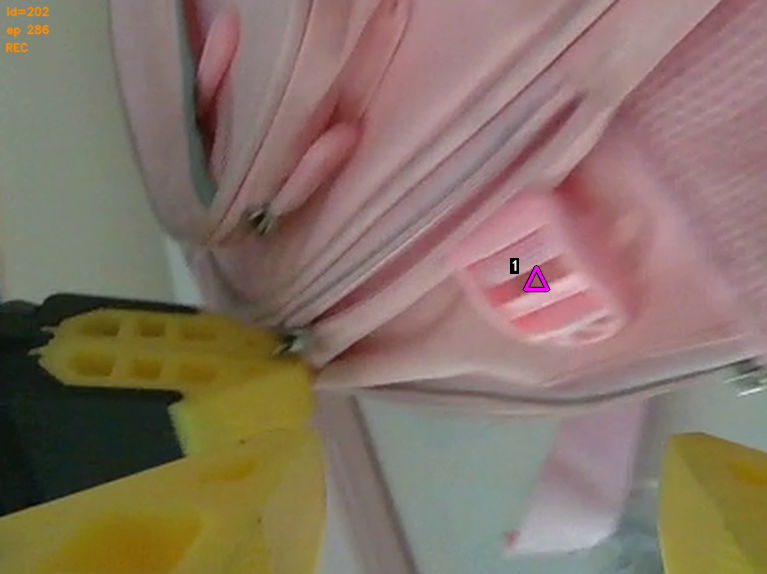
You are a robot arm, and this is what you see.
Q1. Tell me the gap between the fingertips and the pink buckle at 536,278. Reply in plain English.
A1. About 78 millimetres from the pink buckle at 536,278.

